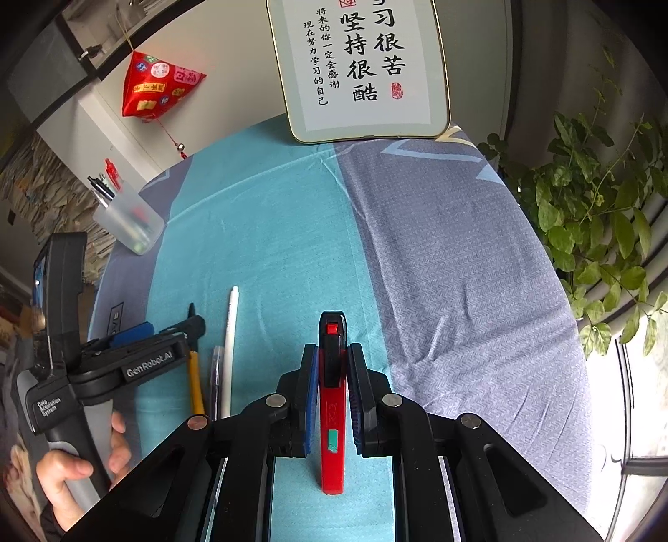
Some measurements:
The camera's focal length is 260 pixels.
distance from the black slider located at (x=333, y=361) to the spot at (x=221, y=311)	14.3 cm
the spot at (x=259, y=304) depth (from camera)	20.6 cm
the spot at (x=404, y=230) or the black slider located at (x=333, y=361) nearer camera	the black slider located at (x=333, y=361)
the spot at (x=236, y=422) camera distance	6.8 cm
the spot at (x=224, y=242) or the spot at (x=461, y=271) in front	the spot at (x=461, y=271)
the spot at (x=300, y=294) depth (from camera)	20.1 cm
